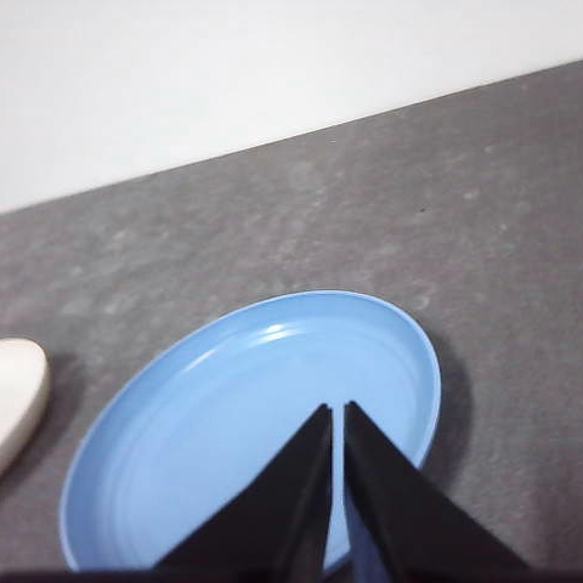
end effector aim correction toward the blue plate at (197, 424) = Left: 0.081 meters, then down: 0.116 meters
